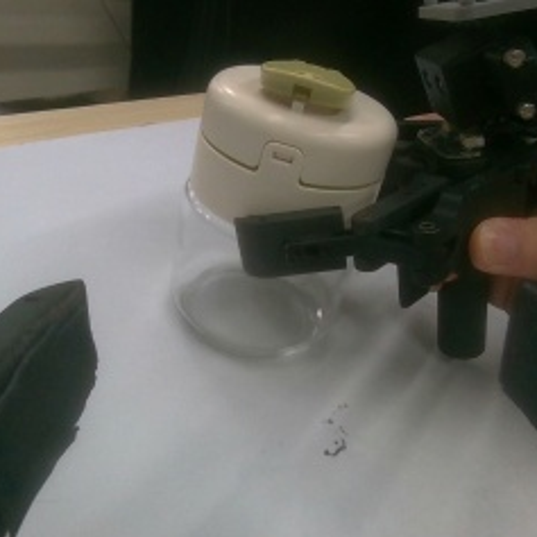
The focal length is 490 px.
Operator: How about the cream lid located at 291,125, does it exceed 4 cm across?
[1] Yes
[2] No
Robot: 1
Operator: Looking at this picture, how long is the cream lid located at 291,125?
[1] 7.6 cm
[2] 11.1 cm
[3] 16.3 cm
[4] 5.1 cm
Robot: 1
